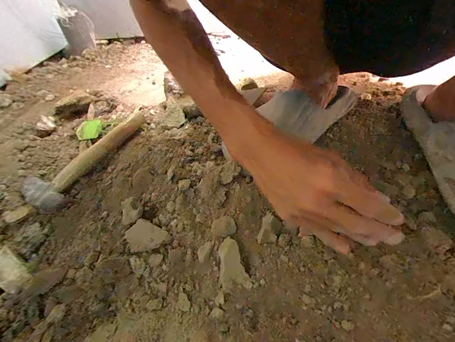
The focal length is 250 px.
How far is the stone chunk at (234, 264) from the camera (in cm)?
31.4
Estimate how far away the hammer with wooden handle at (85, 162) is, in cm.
45.4
